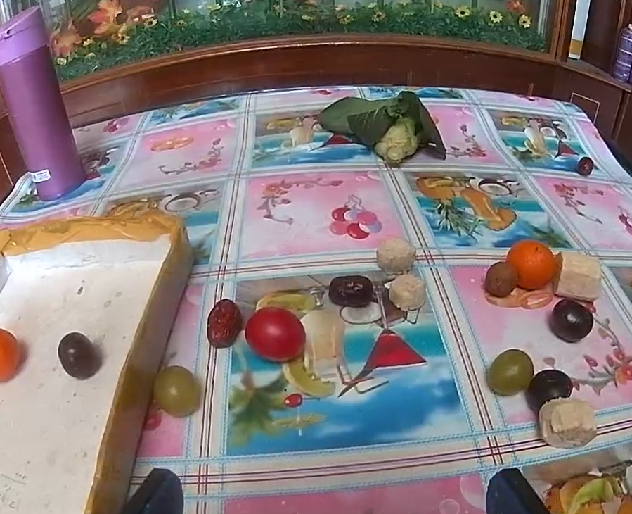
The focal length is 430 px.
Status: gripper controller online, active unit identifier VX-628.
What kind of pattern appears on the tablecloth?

The tablecloth bears a checked arrangement of pink and blue panels printed with flowers, fruit and beach scenes.

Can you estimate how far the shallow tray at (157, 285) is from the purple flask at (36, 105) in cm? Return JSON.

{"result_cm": 31.2}

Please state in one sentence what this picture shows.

The picture shows assorted small fruits, pale chunks and a leafy vegetable spread across a table with a colourful patterned cloth, beside a shallow tray.

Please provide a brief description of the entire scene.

A table covered with a pink and blue printed cloth holds scattered red, orange, green and dark fruits, along with several pale chunks and a leafy green vegetable. A shallow tray with a brownish-yellow rim stands on the left, with a purple flask behind it. Beyond the table is a curved wooden surface with a panel of greenery and flowers above it.

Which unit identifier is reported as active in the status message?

VX-628

